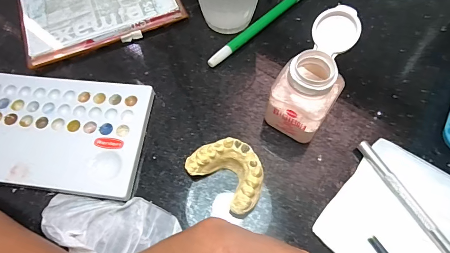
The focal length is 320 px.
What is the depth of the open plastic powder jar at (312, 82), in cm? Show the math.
Edge pixels: (354, 9), (279, 131)
True span ≈ 10.3 cm
Apparent span = sqrt((354 - 279)^2 + (131 - 9)^2) = 143 px
Distance from the camera = focal length * true span / apparent span = 320 * 10.3 / 143 = 23.0 cm
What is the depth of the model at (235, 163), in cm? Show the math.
Edge pixels: (196, 149), (256, 205)
True span ≈ 5.8 cm
Apparent span = sqrt((256 - 196)^2 + (205 - 149)^2) = 82 px
Distance from the camera = focal length * true span / apparent span = 320 * 5.8 / 82 = 22.6 cm
